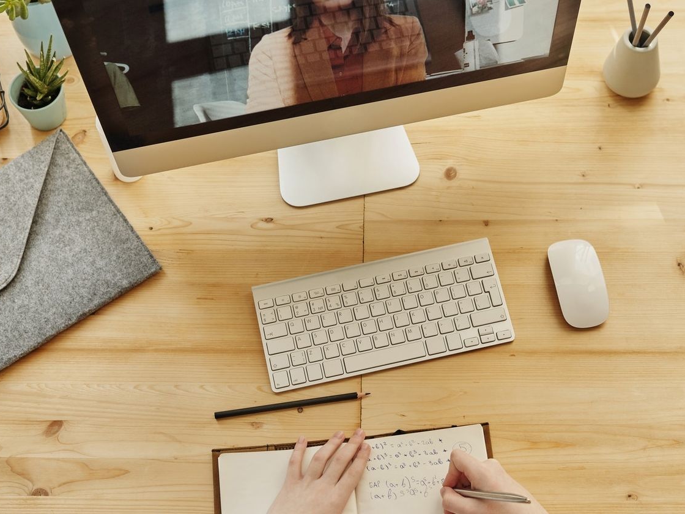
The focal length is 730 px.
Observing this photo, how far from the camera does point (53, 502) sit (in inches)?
30.2

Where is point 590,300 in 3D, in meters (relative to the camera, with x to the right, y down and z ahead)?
(0.28, 0.05, 0.82)

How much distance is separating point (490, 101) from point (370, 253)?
23cm

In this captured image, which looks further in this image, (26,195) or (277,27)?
(26,195)

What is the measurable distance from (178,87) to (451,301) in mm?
375

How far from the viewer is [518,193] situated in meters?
0.92

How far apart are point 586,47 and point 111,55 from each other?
2.15 ft

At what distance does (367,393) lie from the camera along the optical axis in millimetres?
801

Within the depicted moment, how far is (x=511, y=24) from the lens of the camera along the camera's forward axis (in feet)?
2.47

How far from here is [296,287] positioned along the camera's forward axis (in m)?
0.85

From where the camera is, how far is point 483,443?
77cm

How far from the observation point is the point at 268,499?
749mm

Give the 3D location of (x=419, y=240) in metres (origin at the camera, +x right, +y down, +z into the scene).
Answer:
(0.09, -0.02, 0.89)

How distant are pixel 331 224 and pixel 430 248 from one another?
0.13 metres

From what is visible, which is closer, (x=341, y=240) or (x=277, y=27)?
(x=277, y=27)

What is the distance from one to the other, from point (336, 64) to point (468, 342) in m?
0.33

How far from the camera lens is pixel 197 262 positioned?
0.89 metres

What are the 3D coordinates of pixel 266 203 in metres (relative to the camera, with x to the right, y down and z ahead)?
(-0.10, -0.07, 0.92)

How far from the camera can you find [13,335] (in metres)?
0.83

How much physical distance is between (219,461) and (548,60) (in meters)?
0.56
